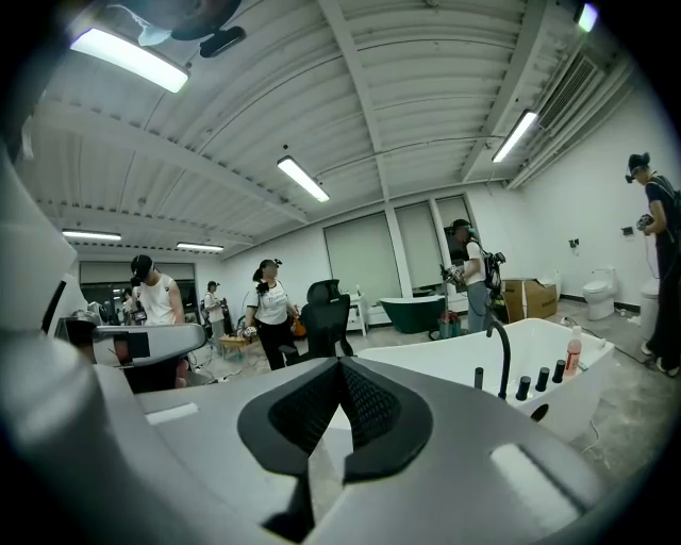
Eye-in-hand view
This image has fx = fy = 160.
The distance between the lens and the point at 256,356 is 9 ft.
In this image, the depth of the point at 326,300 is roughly 4 ft.
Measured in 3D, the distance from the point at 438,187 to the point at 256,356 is 16 ft.
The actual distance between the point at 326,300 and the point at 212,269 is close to 17 ft.
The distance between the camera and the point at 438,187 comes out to 9 ft.
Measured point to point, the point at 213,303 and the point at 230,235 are 6 ft apart.
